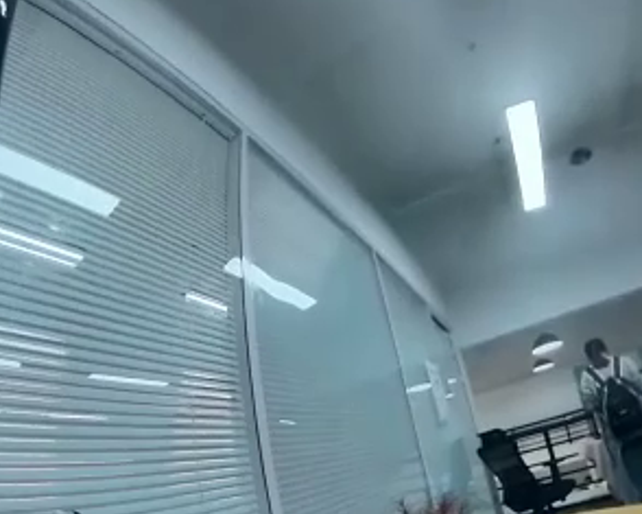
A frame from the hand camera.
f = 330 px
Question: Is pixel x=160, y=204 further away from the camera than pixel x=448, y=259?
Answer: nope

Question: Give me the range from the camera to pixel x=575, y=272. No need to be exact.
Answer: I'd say 3.1 meters.

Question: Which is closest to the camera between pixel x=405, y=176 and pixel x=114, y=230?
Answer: It looks like pixel x=114, y=230 is nearer.

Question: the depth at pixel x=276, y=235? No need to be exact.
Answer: That's 1.3 meters.

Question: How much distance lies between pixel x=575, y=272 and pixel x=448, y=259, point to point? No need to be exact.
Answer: Looks like 1.5 meters.

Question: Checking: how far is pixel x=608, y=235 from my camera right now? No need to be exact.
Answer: It's 3.1 meters away.

